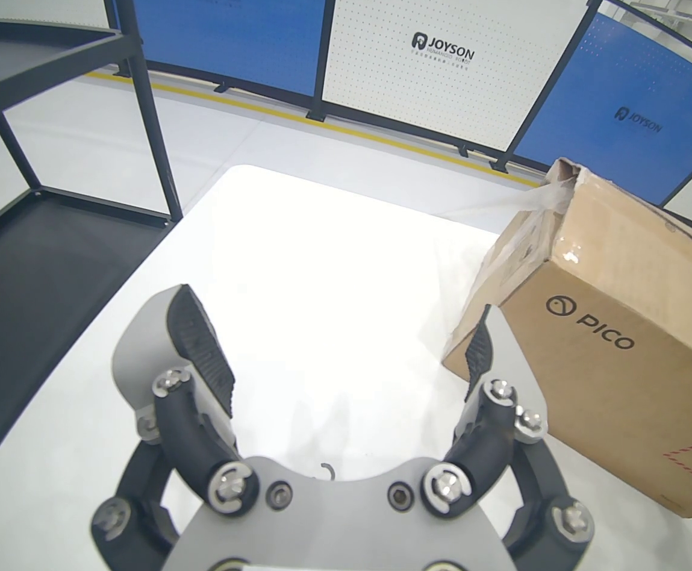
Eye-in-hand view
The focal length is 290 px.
1. For this image, is the camera closer to the spot at (486, 194) or not, when compared with the spot at (216, 358)?
No
2. What depth would a depth sensor at the camera report for the spot at (419, 300) (centimeters)? Digits only.
36.8
3. How much deeper does the spot at (111, 68) sit in the image than the spot at (585, 357) (centimeters)? Digits only.
182.9
